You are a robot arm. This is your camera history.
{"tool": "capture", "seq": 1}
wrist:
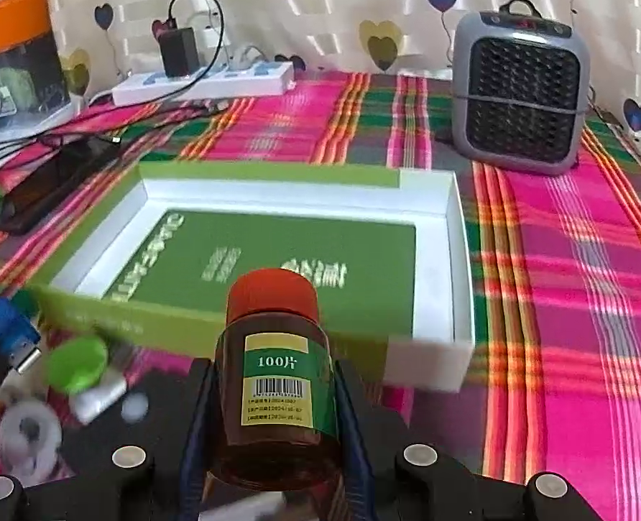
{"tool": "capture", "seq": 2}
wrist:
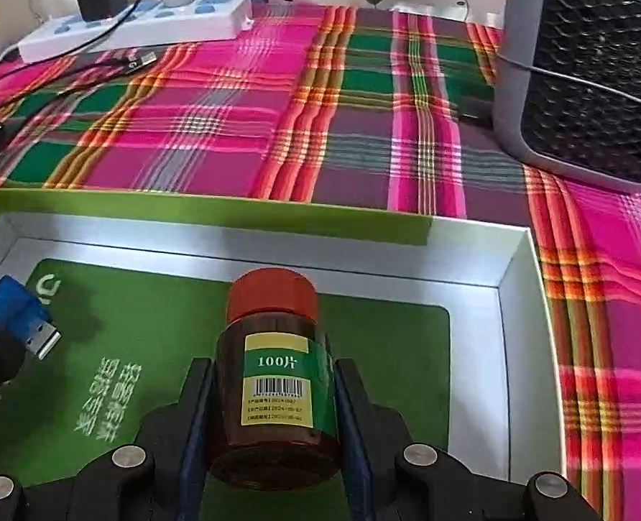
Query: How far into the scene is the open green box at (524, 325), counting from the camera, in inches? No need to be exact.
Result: 6
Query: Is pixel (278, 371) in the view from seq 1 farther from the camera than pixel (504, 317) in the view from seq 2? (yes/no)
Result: No
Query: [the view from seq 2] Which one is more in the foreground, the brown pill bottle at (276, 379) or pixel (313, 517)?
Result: brown pill bottle at (276, 379)
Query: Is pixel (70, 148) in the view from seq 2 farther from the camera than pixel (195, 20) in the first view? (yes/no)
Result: No
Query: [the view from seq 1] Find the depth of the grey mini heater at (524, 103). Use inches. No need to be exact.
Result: 12
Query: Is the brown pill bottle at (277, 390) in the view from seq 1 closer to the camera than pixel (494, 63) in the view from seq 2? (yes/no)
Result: Yes
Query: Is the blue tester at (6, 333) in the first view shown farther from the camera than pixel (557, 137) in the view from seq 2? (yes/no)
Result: No
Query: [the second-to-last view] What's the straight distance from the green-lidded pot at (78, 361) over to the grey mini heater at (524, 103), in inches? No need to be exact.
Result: 14
